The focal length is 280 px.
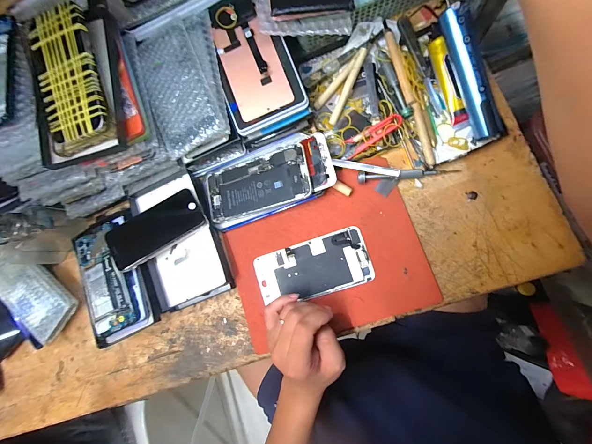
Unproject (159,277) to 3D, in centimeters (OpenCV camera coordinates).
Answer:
(-19.2, 7.8, 38.9)

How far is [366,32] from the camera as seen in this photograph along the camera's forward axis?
37.8 centimetres

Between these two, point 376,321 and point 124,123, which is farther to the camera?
point 376,321

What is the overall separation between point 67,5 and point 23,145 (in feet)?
0.540

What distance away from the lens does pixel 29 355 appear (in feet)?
1.436

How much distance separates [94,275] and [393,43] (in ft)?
1.696

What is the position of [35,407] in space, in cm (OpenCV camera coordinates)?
(-39.9, 28.4, 42.5)

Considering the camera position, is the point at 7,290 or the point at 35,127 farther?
the point at 7,290

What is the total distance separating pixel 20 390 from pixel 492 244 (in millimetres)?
724

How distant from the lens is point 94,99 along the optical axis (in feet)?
0.969

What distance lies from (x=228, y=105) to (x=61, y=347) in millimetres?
452

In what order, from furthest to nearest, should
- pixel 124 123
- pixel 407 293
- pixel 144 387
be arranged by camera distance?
pixel 144 387 > pixel 407 293 > pixel 124 123

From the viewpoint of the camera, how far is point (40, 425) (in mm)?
420

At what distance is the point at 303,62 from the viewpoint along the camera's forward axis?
0.419 m

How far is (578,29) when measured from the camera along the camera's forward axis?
15.2 cm

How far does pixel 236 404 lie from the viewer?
3.383 feet

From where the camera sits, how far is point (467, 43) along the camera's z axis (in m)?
0.315

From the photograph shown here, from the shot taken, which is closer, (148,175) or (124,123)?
(124,123)

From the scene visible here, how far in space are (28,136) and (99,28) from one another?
0.483ft

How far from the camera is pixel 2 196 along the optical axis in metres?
0.391

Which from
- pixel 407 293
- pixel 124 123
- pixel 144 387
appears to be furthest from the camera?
pixel 144 387

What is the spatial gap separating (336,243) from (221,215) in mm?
167

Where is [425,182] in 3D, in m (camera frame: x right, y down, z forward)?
(0.172, -0.052, 0.367)
